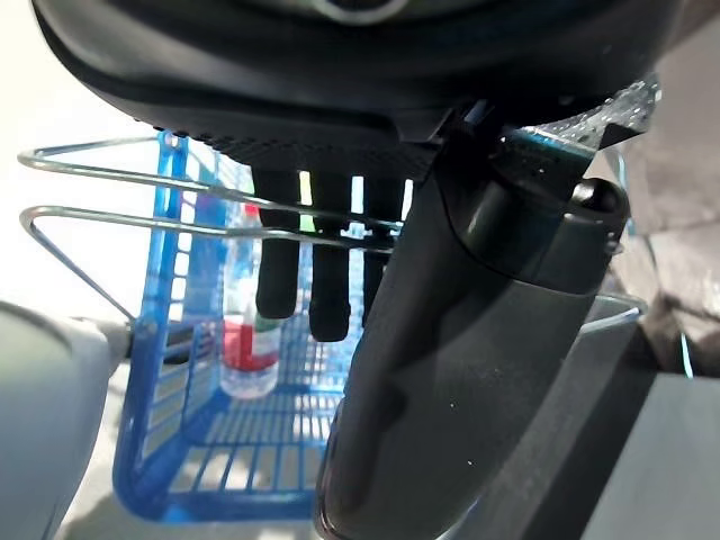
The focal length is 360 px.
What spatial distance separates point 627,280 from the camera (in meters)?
0.908

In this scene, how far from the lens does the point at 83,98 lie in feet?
1.847

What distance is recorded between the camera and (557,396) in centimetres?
76.0

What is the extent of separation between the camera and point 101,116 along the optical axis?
567 mm
